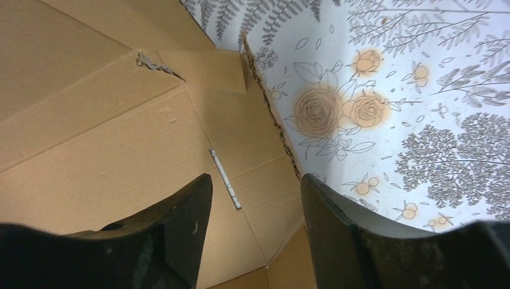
**Question:** how far forward must the claw go to be level with the box located at (x=113, y=126)
(Unit: inches)
**Answer:** 3.0 in.

**Question:** how far forward must the claw go to be level with the floral cloth located at (x=387, y=70)
(Unit: inches)
**Answer:** 4.0 in.

**Question:** The box located at (x=113, y=126) — left of the gripper or not? Return a boolean.
**Answer:** True

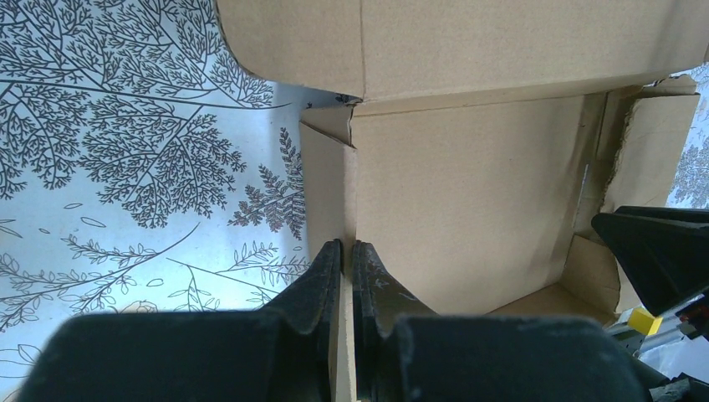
**Question:** how far forward must the claw go to be level with the box located at (x=449, y=165)
(Unit: inches)
**Answer:** 3.3 in.

**Question:** The box located at (x=449, y=165) — left of the gripper or not? Return a boolean.
**Answer:** False

